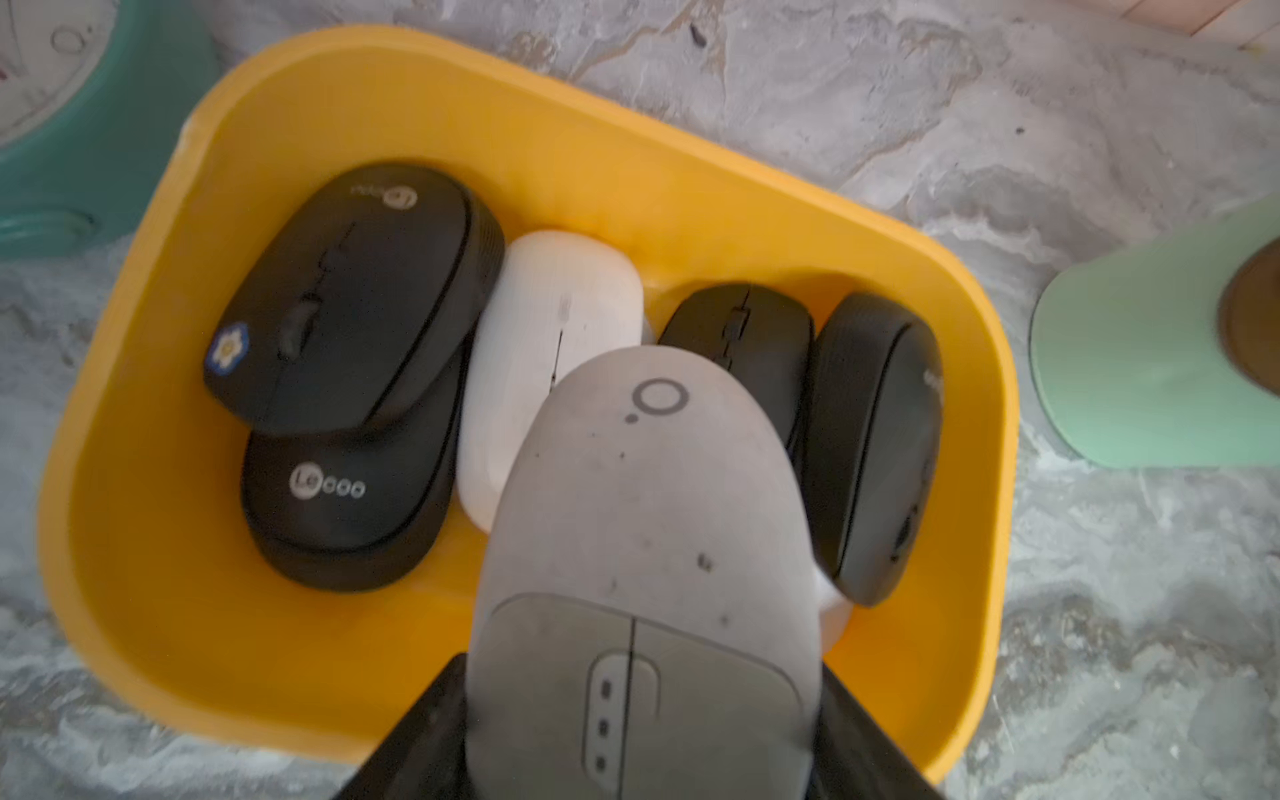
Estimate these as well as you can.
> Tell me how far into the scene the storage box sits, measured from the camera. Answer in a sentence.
Its depth is about 10.3 cm.
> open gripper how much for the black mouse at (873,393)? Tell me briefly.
Looks like 4.1 cm.
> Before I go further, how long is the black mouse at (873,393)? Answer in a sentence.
I'd put the black mouse at (873,393) at 9.3 cm.
